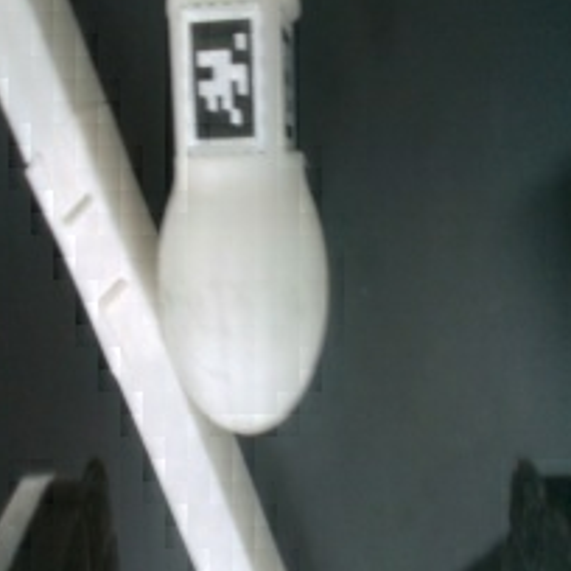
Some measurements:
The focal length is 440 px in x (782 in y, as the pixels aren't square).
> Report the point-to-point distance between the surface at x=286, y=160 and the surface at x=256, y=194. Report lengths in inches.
Close to 0.5 inches.
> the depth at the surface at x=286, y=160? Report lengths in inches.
5.6 inches from the camera.
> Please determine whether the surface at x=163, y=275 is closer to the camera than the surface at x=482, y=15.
Yes.
